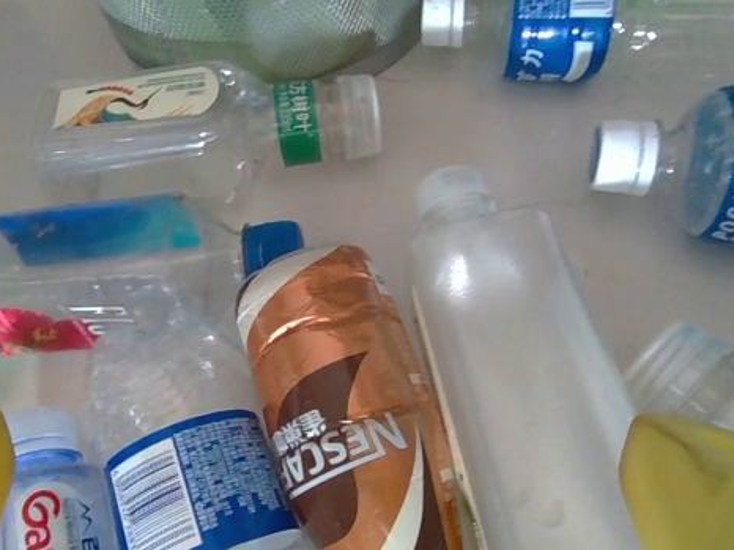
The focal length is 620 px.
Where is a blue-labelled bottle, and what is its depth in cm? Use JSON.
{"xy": [733, 174], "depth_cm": 22.4}
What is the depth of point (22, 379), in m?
0.28
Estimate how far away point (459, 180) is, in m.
0.25
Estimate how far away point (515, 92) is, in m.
0.33
